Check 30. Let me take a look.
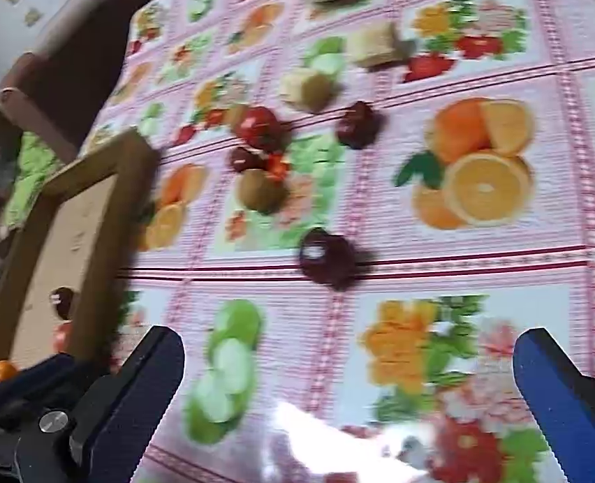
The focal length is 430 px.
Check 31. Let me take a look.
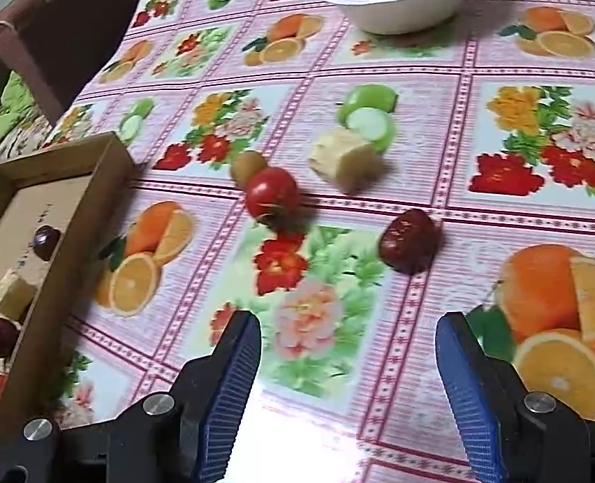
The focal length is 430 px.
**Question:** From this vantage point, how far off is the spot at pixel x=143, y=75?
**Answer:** 0.453 metres

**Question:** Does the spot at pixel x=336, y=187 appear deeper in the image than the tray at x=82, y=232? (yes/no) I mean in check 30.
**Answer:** no

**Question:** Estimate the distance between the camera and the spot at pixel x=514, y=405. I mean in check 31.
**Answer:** 0.075 metres

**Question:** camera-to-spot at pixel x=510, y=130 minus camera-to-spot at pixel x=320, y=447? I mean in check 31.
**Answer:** 0.057 metres

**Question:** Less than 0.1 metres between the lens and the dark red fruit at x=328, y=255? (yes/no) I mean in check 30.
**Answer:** no

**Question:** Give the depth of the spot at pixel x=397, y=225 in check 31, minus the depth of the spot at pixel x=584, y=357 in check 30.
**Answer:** 0.068 metres

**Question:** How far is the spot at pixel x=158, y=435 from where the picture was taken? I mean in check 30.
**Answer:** 0.230 metres

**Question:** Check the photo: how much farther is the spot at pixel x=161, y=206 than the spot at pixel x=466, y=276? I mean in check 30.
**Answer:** 0.180 metres

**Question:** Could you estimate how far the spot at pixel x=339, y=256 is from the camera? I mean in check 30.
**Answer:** 0.204 metres

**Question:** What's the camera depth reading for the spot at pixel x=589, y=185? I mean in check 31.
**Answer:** 0.184 metres

